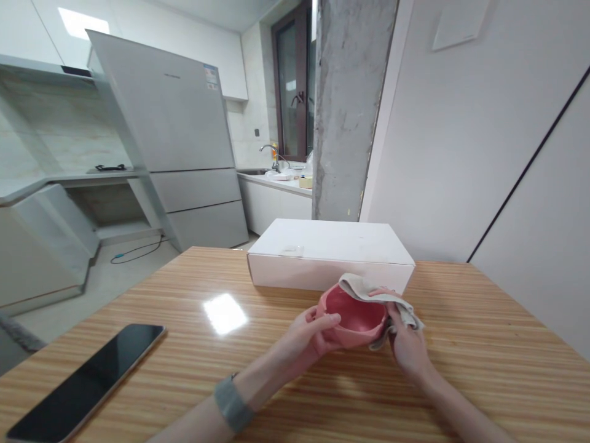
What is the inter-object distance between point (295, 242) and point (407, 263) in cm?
24.6

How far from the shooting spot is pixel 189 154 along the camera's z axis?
132.4 centimetres

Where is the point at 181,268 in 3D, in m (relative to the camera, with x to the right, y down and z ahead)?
(-0.308, 0.169, 0.565)

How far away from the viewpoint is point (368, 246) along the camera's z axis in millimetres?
428

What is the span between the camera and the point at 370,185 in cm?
69.6

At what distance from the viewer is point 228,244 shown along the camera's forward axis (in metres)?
1.743

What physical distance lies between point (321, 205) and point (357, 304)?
61.5 centimetres

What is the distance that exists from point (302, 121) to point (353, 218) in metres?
1.655

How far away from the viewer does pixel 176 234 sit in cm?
158.8

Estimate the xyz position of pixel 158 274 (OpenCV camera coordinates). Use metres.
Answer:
(-0.355, 0.185, 0.549)

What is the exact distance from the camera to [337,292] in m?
0.352

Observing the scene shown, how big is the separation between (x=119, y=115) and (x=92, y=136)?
40.36 inches

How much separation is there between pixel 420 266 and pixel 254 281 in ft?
1.506

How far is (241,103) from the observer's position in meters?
2.138

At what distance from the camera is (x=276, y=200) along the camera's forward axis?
1.417 m

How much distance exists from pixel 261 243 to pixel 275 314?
0.636 ft

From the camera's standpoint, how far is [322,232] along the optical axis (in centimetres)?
50.7

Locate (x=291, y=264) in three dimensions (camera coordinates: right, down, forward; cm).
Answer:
(-0.6, 11.7, 40.5)
